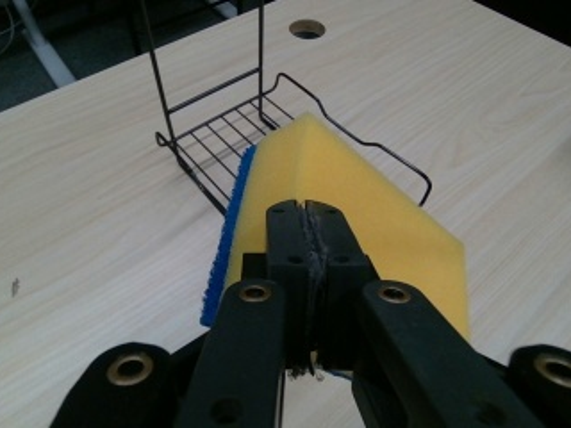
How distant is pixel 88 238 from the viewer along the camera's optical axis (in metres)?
0.33

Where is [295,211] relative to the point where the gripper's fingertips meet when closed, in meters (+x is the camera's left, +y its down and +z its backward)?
(0.002, -0.007, 0.003)

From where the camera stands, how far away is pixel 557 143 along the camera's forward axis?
1.403ft

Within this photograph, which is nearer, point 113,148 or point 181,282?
point 181,282

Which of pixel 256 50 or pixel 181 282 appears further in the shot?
pixel 256 50

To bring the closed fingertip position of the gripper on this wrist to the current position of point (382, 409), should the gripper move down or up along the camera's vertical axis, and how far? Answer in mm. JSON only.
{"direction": "down", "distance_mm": 28}

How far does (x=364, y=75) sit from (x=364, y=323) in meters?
0.45

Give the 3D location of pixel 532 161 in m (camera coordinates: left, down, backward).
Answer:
(-0.255, -0.054, -0.410)

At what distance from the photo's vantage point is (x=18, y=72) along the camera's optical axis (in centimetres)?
134.1

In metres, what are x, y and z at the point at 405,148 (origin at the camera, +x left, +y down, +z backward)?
(-0.125, -0.068, -0.409)

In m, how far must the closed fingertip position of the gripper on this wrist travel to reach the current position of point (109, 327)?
0.23

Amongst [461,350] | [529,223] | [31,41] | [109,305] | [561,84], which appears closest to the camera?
[461,350]

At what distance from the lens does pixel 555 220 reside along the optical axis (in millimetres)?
368

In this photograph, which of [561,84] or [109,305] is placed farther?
[561,84]

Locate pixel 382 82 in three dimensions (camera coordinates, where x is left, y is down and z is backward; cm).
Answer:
(-11.6, -15.8, -46.9)

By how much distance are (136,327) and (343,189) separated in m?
0.21

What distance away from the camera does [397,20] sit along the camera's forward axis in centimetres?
55.6

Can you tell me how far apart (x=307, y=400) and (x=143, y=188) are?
23.4 centimetres

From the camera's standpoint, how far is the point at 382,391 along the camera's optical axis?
0.230 feet

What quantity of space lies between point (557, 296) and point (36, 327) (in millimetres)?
412

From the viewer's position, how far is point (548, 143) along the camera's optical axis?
42.7 centimetres

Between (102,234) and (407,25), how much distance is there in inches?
19.21

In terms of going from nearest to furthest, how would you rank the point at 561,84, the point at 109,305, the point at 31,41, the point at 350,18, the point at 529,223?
the point at 109,305 < the point at 529,223 < the point at 561,84 < the point at 350,18 < the point at 31,41

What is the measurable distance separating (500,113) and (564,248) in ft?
0.58

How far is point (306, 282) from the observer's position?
8.1cm

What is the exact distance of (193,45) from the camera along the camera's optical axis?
49.5 cm

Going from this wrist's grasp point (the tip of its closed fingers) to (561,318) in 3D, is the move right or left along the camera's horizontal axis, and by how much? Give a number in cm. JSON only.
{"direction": "right", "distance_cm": 21.2}
